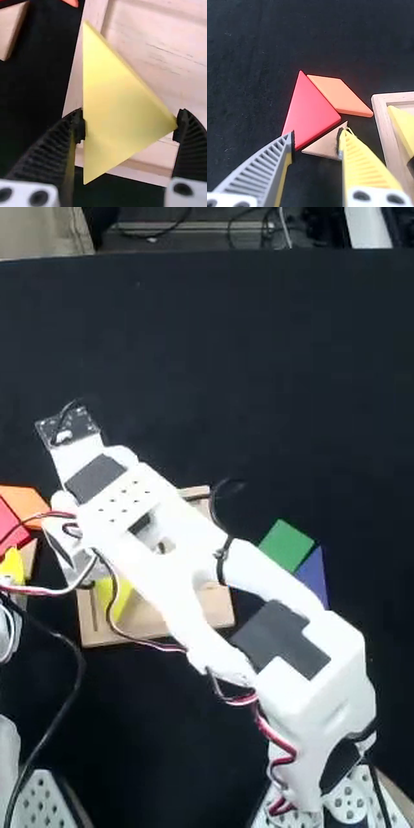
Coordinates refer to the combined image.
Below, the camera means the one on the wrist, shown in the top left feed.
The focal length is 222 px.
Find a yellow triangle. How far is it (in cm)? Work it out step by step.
Location: (117, 113)
Endpoints: (82, 103), (160, 102)
Span in the image = sqrt((160 - 82)^2 + (103 - 102)^2) = 78 px
Real span: about 4.0 cm
Distance = focal length * real span / span in the image = 222 * 4.0 / 78 = 11.4 cm
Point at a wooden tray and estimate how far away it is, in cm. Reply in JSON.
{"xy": [195, 55], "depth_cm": 12.1}
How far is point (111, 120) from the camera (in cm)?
11.5
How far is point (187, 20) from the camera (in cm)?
11.3
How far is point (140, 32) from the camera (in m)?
0.116
